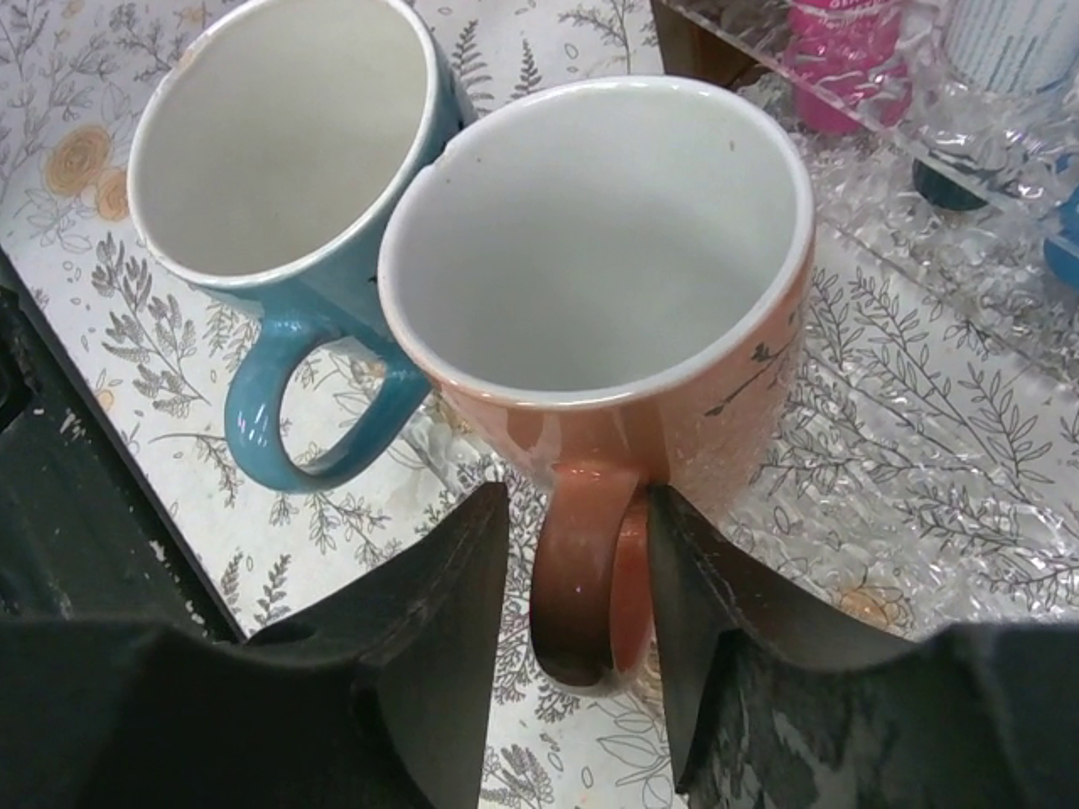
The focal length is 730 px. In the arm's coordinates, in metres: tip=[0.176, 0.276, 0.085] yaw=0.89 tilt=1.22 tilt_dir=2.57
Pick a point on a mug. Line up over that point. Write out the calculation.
Mug: at (595, 253)
Going straight down, the gripper lands at: (576, 502)
Gap right in the picture ~ 0.005 m
Gap up in the picture ~ 0.058 m
Picture right, in the arm's axes = (cos(yaw), sin(yaw)) = (cos(0.89), sin(0.89)) = (0.629, 0.777)
Picture up, in the arm's axes = (-sin(yaw), cos(yaw)) = (-0.777, 0.629)
Move = gap right * picture right + gap up * picture up = 0.005 * (0.629, 0.777) + 0.058 * (-0.777, 0.629) = (-0.042, 0.040) m
Target = tip + move = (0.176, 0.276) + (-0.042, 0.040) = (0.134, 0.316) m
Length of the move = sqrt((-0.042)**2 + 0.040**2) = 0.058 m
Lined up to begin with (within 0.02 m)? 0.058 >= 0.02, so no
